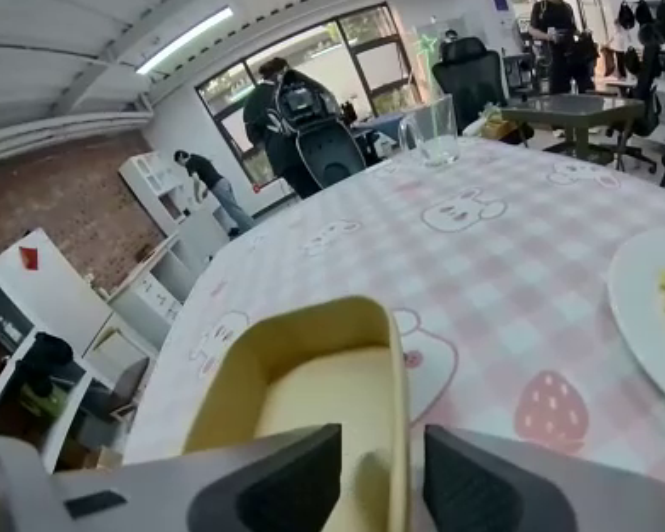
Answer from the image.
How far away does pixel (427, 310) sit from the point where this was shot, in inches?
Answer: 6.9in
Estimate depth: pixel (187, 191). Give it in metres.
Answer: 4.235m
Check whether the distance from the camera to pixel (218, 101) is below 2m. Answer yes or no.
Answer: No
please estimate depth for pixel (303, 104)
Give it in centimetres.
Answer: 138.1cm
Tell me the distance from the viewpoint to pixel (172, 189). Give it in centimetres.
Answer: 391.9cm
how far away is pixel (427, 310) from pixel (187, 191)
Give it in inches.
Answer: 195.8in
